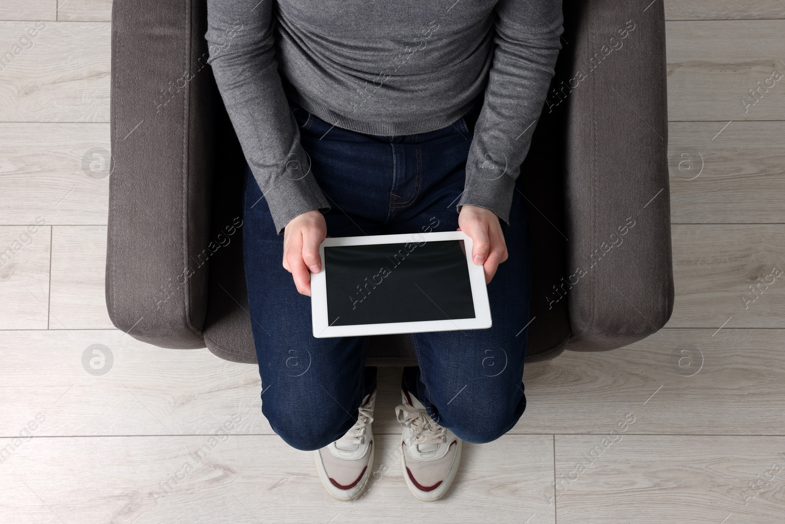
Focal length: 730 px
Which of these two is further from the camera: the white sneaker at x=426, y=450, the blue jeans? The white sneaker
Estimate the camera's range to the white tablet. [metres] 0.983 metres
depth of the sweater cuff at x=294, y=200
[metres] 1.014 metres
